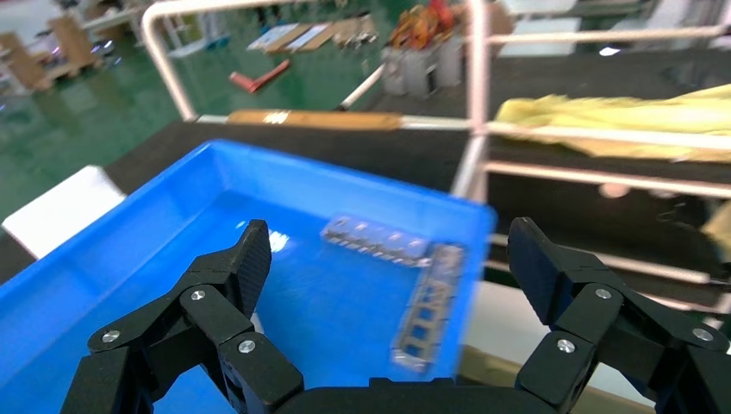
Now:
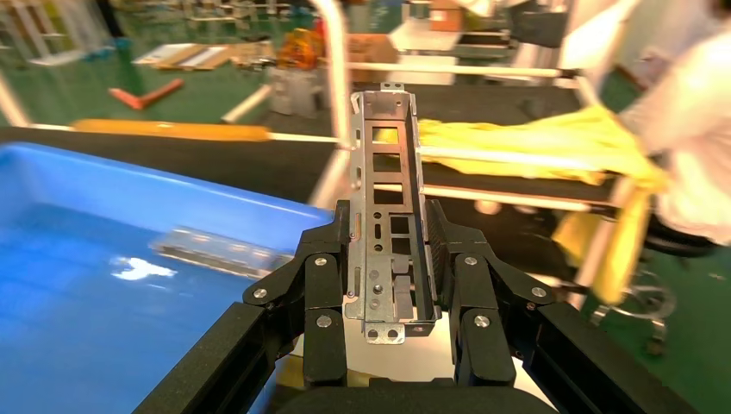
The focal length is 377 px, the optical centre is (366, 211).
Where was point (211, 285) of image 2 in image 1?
[374, 269]
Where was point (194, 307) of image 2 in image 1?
[363, 288]
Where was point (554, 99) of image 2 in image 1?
[712, 64]
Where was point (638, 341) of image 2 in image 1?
out of view
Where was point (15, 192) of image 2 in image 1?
[211, 182]
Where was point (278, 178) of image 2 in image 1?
[416, 166]
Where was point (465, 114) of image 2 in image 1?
[594, 87]
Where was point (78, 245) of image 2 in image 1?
hidden
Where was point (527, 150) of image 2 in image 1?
[677, 129]
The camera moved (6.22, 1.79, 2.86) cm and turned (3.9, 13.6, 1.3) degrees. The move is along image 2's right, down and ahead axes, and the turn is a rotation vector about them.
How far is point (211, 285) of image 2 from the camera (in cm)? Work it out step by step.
In image 1: (374, 269)
Lens distortion: small
With the camera's turn undone = (374, 269) rotated by (-3.9, -13.6, -1.3) degrees = (284, 298)
Shift in x = 284 − 211 = 73 px
Pixels from centre = 284 − 366 = -82 px
Depth = (focal length × move right − pixels from centre × move ahead) ÷ shift = (377 × 6.22 − (-82) × 2.86) ÷ 73 = (2344.94 − (-234.52)) ÷ 73 = 2579.46 ÷ 73 = 35.3 cm
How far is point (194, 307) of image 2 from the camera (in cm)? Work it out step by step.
In image 1: (363, 288)
Lens distortion: small
With the camera's turn undone = (363, 288) rotated by (-3.9, -13.6, -1.3) degrees = (273, 319)
Shift in x = 273 − 194 = 79 px
Pixels from centre = 273 − 366 = -93 px
Depth = (focal length × move right − pixels from centre × move ahead) ÷ shift = (377 × 6.22 − (-93) × 2.86) ÷ 79 = (2344.94 − (-265.98)) ÷ 79 = 2610.92 ÷ 79 = 33.0 cm
